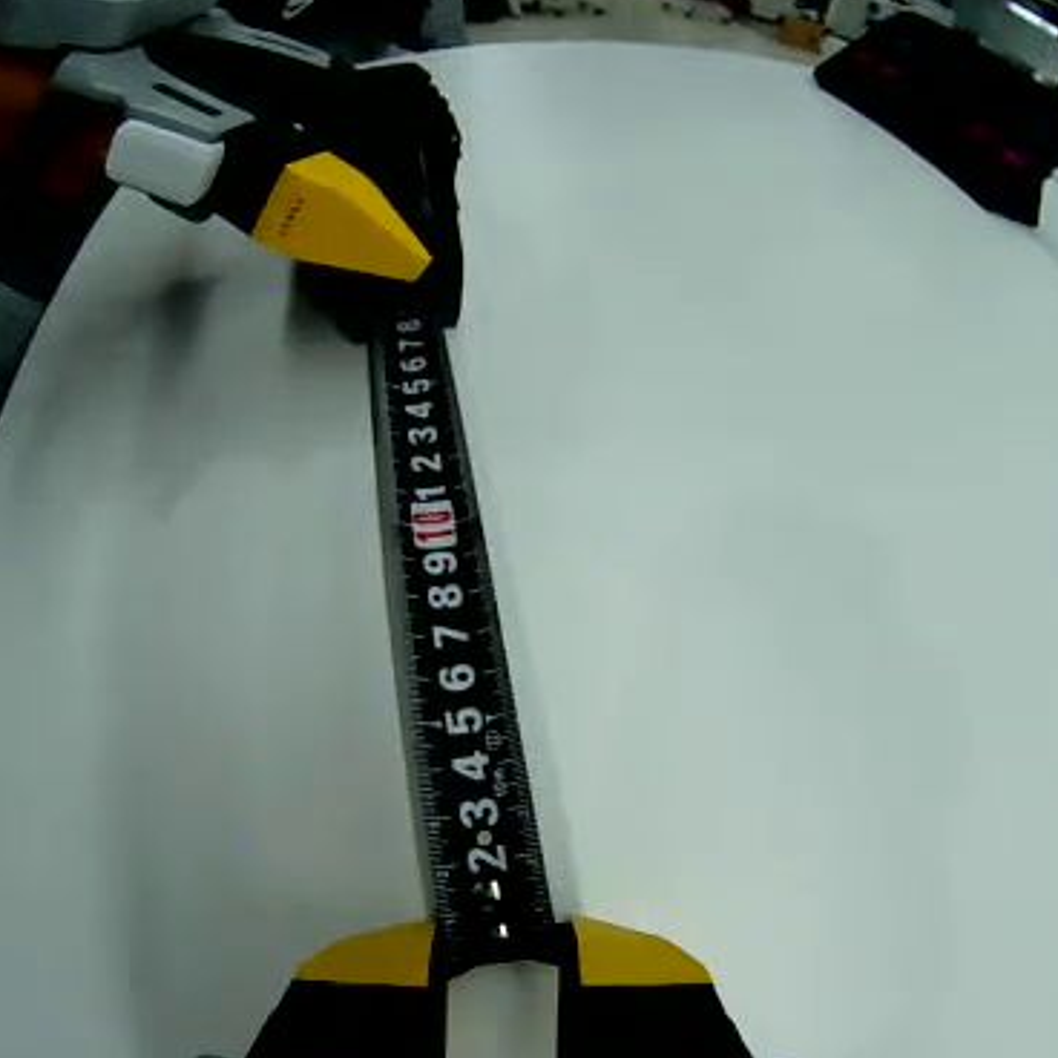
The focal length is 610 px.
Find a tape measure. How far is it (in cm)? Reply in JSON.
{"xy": [470, 777], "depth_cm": 11.7}
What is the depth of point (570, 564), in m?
0.155
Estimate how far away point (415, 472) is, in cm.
14.4
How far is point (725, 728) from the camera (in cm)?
13.8
